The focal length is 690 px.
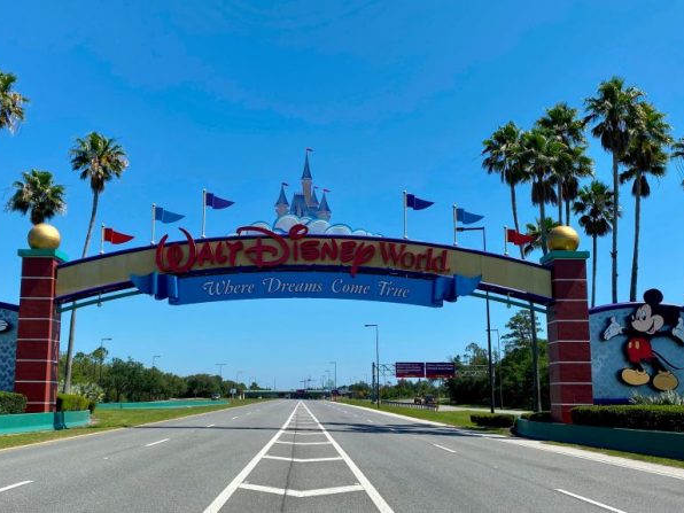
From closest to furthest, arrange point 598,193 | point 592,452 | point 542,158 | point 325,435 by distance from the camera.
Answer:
point 592,452 → point 325,435 → point 542,158 → point 598,193

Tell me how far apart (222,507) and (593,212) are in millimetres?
48881

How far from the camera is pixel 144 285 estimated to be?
3126cm

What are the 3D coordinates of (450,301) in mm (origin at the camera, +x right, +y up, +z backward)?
(4997, -2069, -31916)

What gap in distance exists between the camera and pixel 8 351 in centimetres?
2997

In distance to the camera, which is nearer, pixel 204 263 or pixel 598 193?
pixel 204 263

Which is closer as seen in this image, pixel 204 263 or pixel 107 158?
pixel 204 263

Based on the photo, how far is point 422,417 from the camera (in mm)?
54071

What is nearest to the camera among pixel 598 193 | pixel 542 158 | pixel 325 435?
pixel 325 435

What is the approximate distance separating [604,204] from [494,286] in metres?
25.4

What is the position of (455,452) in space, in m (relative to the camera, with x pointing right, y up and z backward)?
(3.38, -5.88, -20.71)

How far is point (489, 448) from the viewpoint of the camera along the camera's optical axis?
2319 centimetres

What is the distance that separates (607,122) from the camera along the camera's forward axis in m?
40.7

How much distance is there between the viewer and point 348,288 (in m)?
32.4

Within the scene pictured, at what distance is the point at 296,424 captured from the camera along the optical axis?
3790 centimetres

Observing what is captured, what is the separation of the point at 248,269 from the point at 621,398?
17.5 meters

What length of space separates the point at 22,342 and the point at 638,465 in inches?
972

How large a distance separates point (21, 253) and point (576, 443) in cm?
2474

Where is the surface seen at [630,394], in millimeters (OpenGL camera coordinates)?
(12467, -5959, -30219)

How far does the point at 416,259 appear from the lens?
32115 mm

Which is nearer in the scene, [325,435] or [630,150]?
[325,435]

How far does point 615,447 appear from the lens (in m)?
23.4

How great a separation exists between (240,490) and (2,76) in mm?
35663
